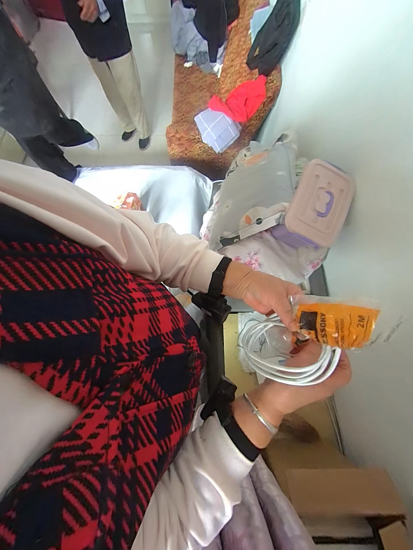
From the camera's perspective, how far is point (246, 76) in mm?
1226

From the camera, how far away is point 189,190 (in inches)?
48.94

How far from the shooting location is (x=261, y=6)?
3.934 ft

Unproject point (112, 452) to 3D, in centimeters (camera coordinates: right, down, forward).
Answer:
(-6.3, 11.9, 13.8)

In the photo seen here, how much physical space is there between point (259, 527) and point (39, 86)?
64.09 inches

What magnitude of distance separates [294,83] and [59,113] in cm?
132.1

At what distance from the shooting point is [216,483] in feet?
0.765

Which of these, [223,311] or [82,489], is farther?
[223,311]

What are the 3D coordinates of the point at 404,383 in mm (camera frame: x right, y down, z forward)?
(669, 365, 674)

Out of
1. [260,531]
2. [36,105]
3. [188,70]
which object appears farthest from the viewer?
[188,70]

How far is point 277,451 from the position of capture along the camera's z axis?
2.104ft

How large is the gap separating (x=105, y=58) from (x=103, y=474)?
184.5cm

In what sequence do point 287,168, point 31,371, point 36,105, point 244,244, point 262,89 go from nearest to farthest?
point 31,371
point 287,168
point 244,244
point 36,105
point 262,89

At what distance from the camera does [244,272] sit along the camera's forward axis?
1.009 ft

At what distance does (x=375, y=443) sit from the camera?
633mm

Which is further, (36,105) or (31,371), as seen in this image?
(36,105)

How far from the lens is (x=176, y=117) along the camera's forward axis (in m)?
1.443

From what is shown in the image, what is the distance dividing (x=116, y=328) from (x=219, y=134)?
4.507 ft

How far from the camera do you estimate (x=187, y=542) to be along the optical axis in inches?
8.43

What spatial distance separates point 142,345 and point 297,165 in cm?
90.0

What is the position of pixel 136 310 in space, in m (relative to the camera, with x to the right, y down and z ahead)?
(-0.067, 0.034, 0.194)

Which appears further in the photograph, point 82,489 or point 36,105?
point 36,105

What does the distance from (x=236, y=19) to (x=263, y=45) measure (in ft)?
2.114
